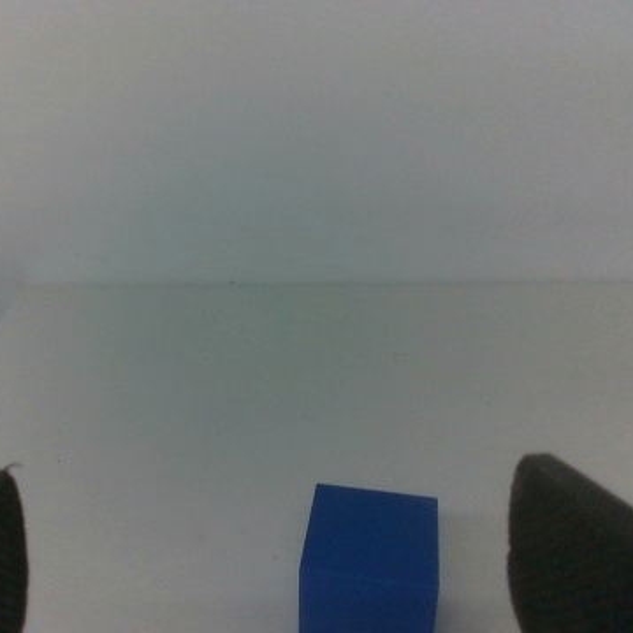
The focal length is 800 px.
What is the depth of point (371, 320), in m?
0.58
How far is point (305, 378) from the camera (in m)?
0.51
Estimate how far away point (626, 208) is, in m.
0.60
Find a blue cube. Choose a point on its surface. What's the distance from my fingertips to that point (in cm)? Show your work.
Where the fingertips would meet: pixel (266, 524), depth ~ 11.9 cm
Blue cube: pixel (371, 554), depth ~ 29.5 cm
Forward = object depth - fingertip depth = 29.5 - 11.9 = 17.6 cm
Right of the fingertips ~ 4.5 cm
Down from the fingertips ~ 5.7 cm
Distance = sqrt(forward**2 + right**2 + down**2) = sqrt(17.6**2 + 4.5**2 + 5.7**2) = 19.0 cm
